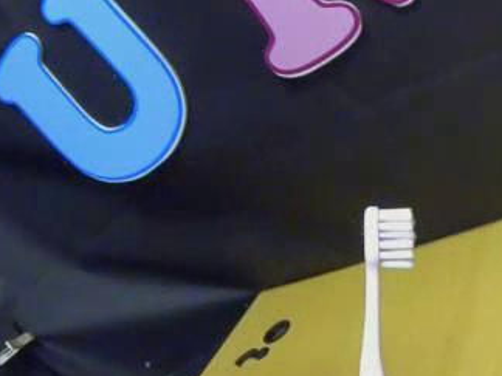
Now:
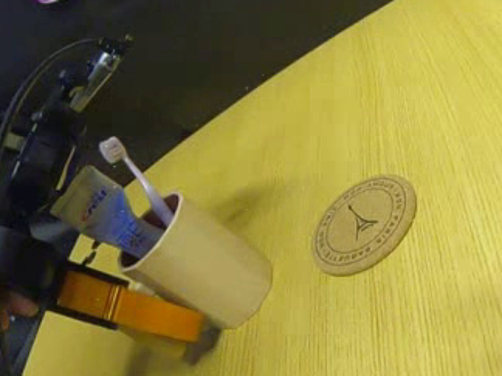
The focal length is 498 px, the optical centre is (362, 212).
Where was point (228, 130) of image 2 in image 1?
[466, 272]
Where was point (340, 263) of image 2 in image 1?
out of view
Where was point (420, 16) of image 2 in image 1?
out of view
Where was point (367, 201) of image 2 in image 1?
out of view
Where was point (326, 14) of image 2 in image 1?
out of view
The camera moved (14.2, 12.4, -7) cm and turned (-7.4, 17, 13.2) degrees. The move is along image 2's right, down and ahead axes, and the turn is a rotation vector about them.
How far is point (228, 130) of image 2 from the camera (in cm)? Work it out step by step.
Match in image 1: (466, 272)
Lens distortion: too large to triangulate
Estimated depth ≈ 66.5 cm
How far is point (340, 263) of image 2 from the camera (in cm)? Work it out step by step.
Match in image 1: out of view, so can't triangulate
Estimated depth ≈ 33.6 cm
